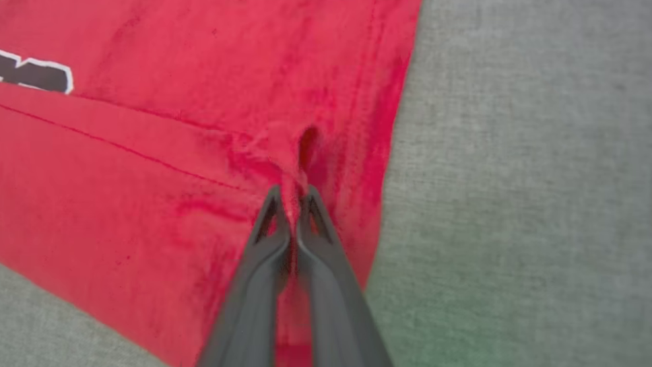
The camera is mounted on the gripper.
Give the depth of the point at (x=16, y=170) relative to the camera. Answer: Its depth is about 124 millimetres.
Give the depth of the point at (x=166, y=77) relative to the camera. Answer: Its depth is about 130 millimetres.
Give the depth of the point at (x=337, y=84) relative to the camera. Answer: Its depth is about 120 millimetres.
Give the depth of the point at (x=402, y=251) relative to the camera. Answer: Its depth is about 106 millimetres.
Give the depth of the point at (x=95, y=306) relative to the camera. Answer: Its depth is about 112 millimetres.
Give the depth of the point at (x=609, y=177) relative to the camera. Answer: Its depth is about 107 millimetres.
